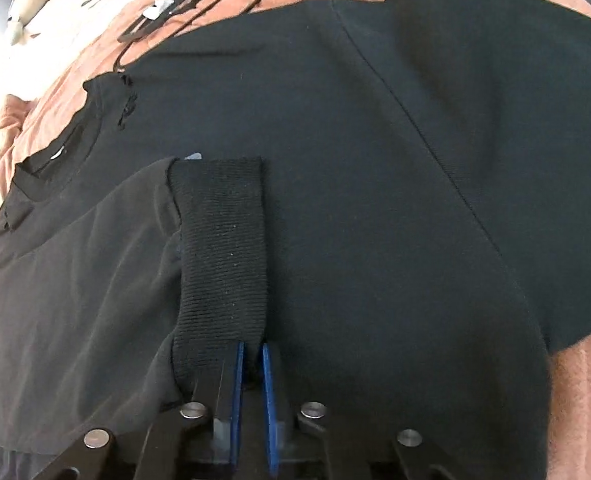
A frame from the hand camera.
Question: From the camera, how far is the spot at pixel (208, 362)?
[1] 12.3cm [2] 6.8cm
Answer: 1

Question: For this image, determine the depth of the spot at pixel (84, 211).
[1] 21.4cm [2] 5.2cm [3] 43.6cm [4] 10.5cm
Answer: 1

Question: I want the one farther from the camera, the spot at pixel (434, 438) or the spot at pixel (251, 88).
[1] the spot at pixel (251, 88) [2] the spot at pixel (434, 438)
Answer: 1

Question: how far the spot at pixel (380, 400) from the spot at pixel (434, 438)
[1] 4.5cm [2] 2.7cm
Answer: 2

Question: From the camera's point of view, is the spot at pixel (380, 400) more than 6cm away?
[1] Yes [2] No
Answer: 1

Question: So how far away from us is the spot at pixel (480, 405) in this picture?
[1] 13.2cm [2] 6.4cm [3] 4.5cm [4] 9.2cm
Answer: 4

